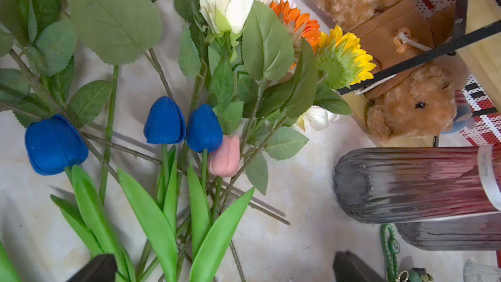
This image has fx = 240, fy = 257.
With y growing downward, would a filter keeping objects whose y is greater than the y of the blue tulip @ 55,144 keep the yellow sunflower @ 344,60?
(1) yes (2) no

2

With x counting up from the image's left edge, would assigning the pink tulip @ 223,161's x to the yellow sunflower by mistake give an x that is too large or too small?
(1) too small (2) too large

1

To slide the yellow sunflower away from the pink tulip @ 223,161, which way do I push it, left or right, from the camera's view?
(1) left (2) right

2

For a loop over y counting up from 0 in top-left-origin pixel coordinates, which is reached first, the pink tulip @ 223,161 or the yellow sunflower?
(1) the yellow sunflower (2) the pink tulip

1

